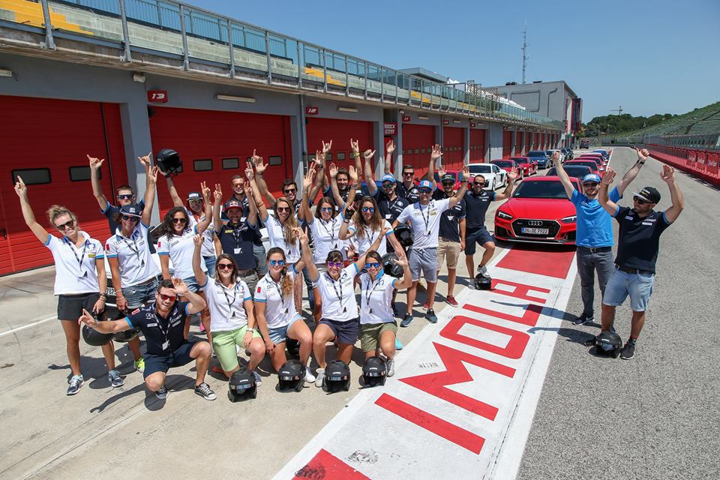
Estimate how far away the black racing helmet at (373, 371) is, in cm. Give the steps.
Edge pixels: (374, 356), (374, 386)
Real size ≈ 30.8 cm
Size in pixels = 386 − 356 = 30 px
Focal length ≈ 420 px
Depth = focal length × real size / size in pixels = 420 × 30.8 / 30 = 431.2 cm
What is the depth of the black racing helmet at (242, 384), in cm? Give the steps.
Edge pixels: (242, 367), (242, 400)
Real size ≈ 32.5 cm
Size in pixels = 400 − 367 = 33 px
Depth = focal length × real size / size in pixels = 420 × 32.5 / 33 = 413.6 cm
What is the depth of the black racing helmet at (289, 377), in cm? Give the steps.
Edge pixels: (291, 360), (291, 390)
Real size ≈ 31.4 cm
Size in pixels = 390 − 360 = 30 px
Depth = focal length × real size / size in pixels = 420 × 31.4 / 30 = 439.6 cm
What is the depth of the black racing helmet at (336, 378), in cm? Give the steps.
Edge pixels: (336, 359), (336, 392)
Real size ≈ 33.5 cm
Size in pixels = 392 − 359 = 33 px
Depth = focal length × real size / size in pixels = 420 × 33.5 / 33 = 426.4 cm
